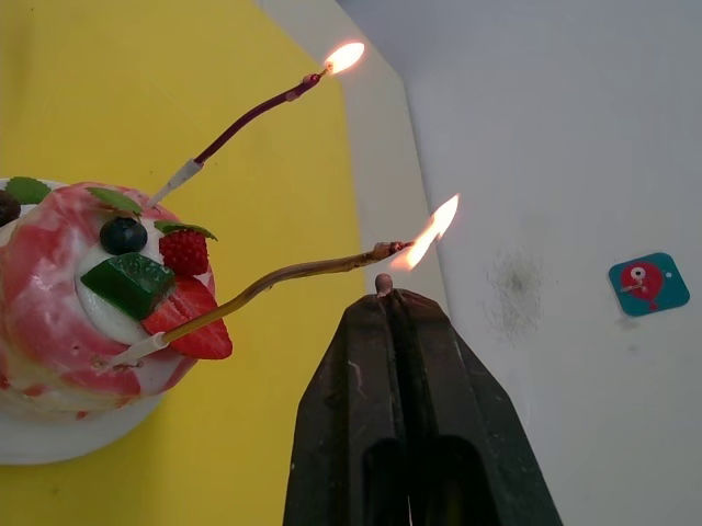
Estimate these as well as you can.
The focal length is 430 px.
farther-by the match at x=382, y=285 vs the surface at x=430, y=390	3.3 cm
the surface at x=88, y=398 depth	14.7 cm
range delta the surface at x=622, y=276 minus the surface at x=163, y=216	36.5 cm
